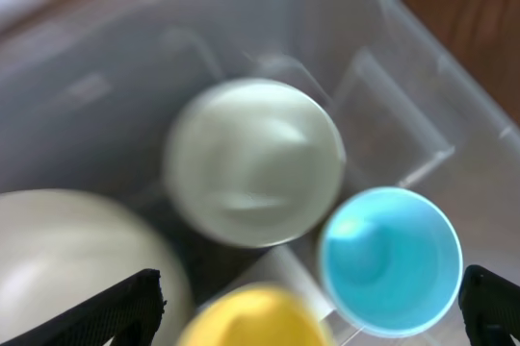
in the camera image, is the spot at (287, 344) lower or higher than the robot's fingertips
lower
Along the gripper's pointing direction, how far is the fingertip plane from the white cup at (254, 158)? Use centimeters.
14.5 cm
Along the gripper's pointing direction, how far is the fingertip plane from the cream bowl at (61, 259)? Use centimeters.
7.2 cm
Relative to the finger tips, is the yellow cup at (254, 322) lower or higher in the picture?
lower
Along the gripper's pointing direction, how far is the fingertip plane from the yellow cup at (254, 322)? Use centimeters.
3.0 cm
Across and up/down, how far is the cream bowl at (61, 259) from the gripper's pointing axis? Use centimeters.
14.5 cm left; 5.6 cm down
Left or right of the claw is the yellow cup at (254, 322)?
left
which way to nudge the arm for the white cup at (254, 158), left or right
left
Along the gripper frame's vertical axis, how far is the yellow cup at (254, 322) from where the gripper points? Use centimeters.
5.5 cm down
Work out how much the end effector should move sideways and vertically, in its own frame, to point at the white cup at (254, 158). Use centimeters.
3.7 cm left; 2.0 cm down
